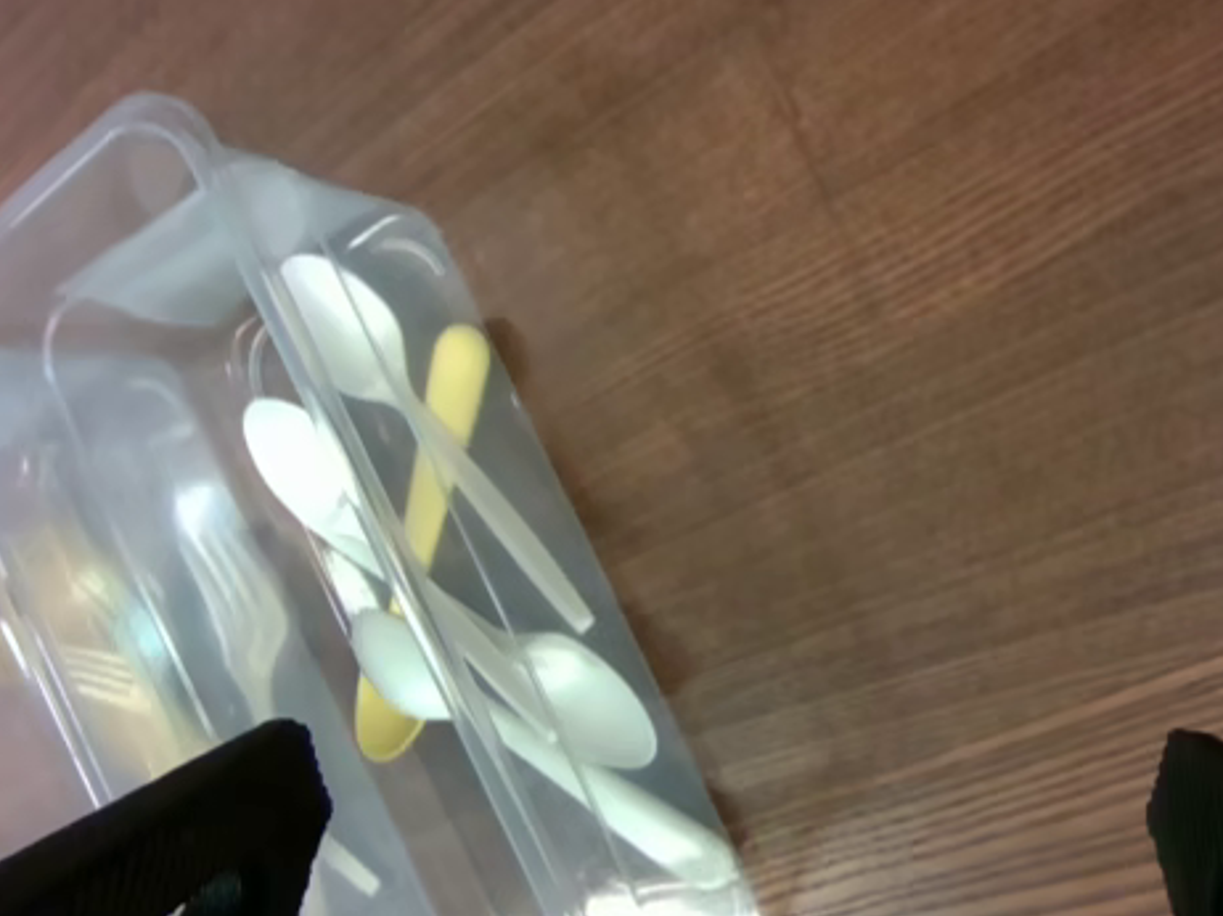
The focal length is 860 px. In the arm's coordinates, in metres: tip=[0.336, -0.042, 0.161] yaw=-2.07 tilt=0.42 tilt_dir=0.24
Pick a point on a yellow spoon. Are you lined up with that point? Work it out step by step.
Yellow spoon: pixel (387, 732)
Where the gripper would land: (905, 503)
Error right in the image ≈ -0.179 m
Error up in the image ≈ -0.091 m
Image right, in the arm's axes = (cos(yaw), sin(yaw)) = (cos(-2.07), sin(-2.07)) = (-0.479, -0.878)
Image up, in the arm's axes = (-sin(yaw), cos(yaw)) = (0.878, -0.479)
Move = error right * image right + error up * image up = -0.179 * (-0.479, -0.878) + (-0.091) * (0.878, -0.479) = (0.006, 0.201) m
Goal = tip + move = (0.336, -0.042) + (0.006, 0.201) = (0.342, 0.159) m
Distance to move = sqrt(0.006^2 + 0.201^2) = 0.201 m
Lined up (within 0.02 m)? 0.201 >= 0.02, so no
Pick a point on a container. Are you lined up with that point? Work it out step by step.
Container: pixel (141, 623)
Where the gripper would land: (905, 503)
Error right in the image ≈ -0.324 m
Error up in the image ≈ -0.073 m
Image right, in the arm's axes = (cos(yaw), sin(yaw)) = (cos(-2.07), sin(-2.07)) = (-0.479, -0.878)
Image up, in the arm's axes = (-sin(yaw), cos(yaw)) = (0.878, -0.479)
Move = error right * image right + error up * image up = -0.324 * (-0.479, -0.878) + (-0.073) * (0.878, -0.479) = (0.091, 0.319) m
Goal = tip + move = (0.336, -0.042) + (0.091, 0.319) = (0.427, 0.277) m
Distance to move = sqrt(0.091^2 + 0.319^2) = 0.332 m
Lined up (within 0.02 m)? 0.332 >= 0.02, so no
